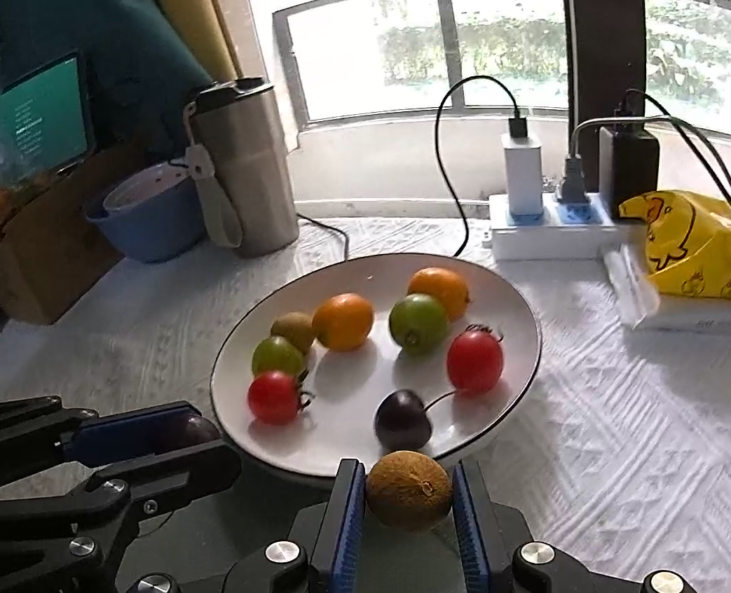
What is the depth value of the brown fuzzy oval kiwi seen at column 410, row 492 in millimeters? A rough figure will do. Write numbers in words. One hundred six millimetres.
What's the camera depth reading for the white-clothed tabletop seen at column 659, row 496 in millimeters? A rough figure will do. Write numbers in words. One hundred forty-one millimetres.
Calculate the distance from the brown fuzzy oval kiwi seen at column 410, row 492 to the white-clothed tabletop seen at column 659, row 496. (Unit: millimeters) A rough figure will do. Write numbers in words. One hundred twenty-five millimetres.
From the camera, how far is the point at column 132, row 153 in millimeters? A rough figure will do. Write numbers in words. Four hundred ninety-three millimetres.
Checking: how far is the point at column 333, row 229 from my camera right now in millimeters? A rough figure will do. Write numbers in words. Four hundred twenty millimetres.
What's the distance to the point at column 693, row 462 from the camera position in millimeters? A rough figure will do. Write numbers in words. One hundred forty-seven millimetres.
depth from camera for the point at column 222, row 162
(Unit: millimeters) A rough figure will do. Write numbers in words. Three hundred forty-five millimetres.
